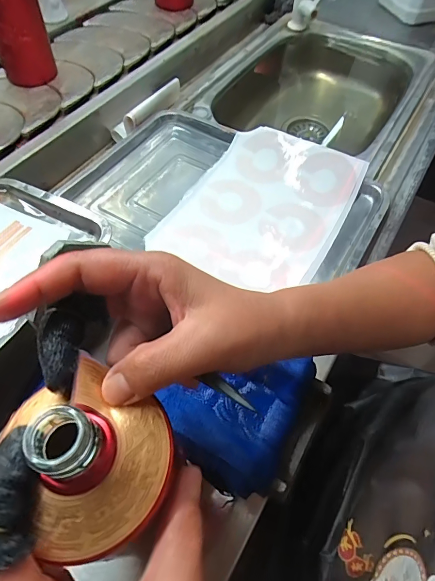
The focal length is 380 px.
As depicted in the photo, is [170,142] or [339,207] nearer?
[339,207]

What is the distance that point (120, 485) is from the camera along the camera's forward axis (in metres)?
0.159

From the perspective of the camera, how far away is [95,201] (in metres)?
0.517

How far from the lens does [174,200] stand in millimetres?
521

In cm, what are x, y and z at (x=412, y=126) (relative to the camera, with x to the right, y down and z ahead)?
(31.7, -26.6, 61.9)

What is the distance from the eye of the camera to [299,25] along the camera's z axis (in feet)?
2.627

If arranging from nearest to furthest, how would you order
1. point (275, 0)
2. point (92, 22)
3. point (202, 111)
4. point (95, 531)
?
point (95, 531) → point (202, 111) → point (92, 22) → point (275, 0)

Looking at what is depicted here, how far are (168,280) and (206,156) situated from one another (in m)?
0.432

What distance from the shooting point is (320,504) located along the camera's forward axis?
336 mm

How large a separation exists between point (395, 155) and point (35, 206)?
50.3 centimetres

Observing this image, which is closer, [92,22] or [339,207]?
[339,207]

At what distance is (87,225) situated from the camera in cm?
41.5

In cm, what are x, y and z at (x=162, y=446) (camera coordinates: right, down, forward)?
(-2.5, 7.2, 17.2)

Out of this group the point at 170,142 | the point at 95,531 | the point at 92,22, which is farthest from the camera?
the point at 92,22

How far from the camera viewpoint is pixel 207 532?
12.72 inches

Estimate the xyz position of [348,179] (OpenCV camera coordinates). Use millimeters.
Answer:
(174, -147, 502)

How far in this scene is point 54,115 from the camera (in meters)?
0.585

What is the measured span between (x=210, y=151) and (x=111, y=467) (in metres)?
0.503

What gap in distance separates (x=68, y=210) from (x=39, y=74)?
362 millimetres

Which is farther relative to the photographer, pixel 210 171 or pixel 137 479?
pixel 210 171

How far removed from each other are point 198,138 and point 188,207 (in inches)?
6.10

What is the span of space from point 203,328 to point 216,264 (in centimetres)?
28.2

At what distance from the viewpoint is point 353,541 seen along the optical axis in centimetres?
25.7
